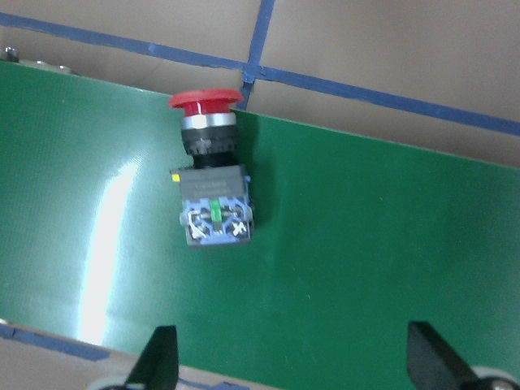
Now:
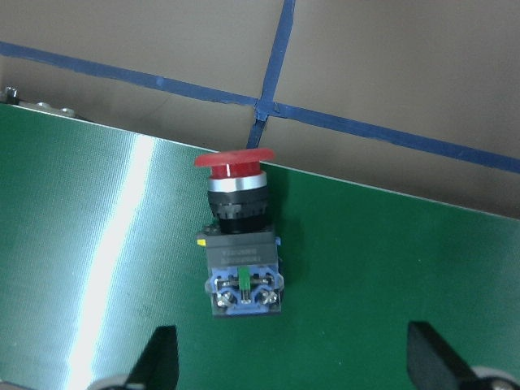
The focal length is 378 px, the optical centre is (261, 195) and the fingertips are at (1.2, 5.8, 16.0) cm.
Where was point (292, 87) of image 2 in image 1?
[277, 51]
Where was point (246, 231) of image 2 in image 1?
[216, 165]
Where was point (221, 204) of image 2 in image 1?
[193, 140]
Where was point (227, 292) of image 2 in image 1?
[201, 224]
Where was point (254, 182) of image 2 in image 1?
[223, 119]
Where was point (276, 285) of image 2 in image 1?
[245, 217]
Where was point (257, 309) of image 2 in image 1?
[229, 239]
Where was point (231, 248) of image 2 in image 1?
[202, 181]
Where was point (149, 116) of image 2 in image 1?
[142, 81]
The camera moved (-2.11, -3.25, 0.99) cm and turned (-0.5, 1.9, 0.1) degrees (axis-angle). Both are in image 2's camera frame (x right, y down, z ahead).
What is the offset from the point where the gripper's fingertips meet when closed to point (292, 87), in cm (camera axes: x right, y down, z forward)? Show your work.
In image 1: (277, 51)
Lens distortion: small
With the camera's turn undone = (277, 51) rotated by (0.5, -1.9, -0.1) degrees = (264, 47)
Shift in y = 47 - 87 = -40 px
Pixels from centre = 47 - 195 = -148 px
Depth = (focal length * move down - pixels from centre * move ahead) / shift = (378 * (-3.25) - (-148) * 0.99) / (-40) = (-1228.5 - (-146.52)) / (-40) = -1081.98 / (-40) = 27.0 cm
Right of the camera = (x - centre x) * depth / focal length = (292 - 261) * 27.0 / 378 = 2.2 cm
Down from the camera = (y - centre y) * depth / focal length = (87 - 195) * 27.0 / 378 = -7.7 cm
Offset = (right, down, depth) - fingertips = (2.2, -7.7, 27.0) - (1.2, 5.8, 16.0) = (1.0, -13.5, 11.0) cm
Between the fingers? no
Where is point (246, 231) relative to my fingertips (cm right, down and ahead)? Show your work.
In image 1: (216, 165)
Lens distortion: small
With the camera's turn undone = (216, 165) rotated by (0.5, -1.9, -0.1) degrees = (203, 162)
Shift in y = 162 - 231 = -69 px
Pixels from centre = 162 - 195 = -33 px
Depth = (focal length * move down - pixels from centre * move ahead) / shift = (378 * (-3.25) - (-33) * 0.99) / (-69) = (-1228.5 - (-32.67)) / (-69) = -1195.83 / (-69) = 17.3 cm
Right of the camera = (x - centre x) * depth / focal length = (246 - 261) * 17.3 / 378 = -0.7 cm
Down from the camera = (y - centre y) * depth / focal length = (231 - 195) * 17.3 / 378 = 1.6 cm
Offset = (right, down, depth) - fingertips = (-0.7, 1.6, 17.3) - (1.2, 5.8, 16.0) = (-1.9, -4.2, 1.3) cm
Between the fingers? no
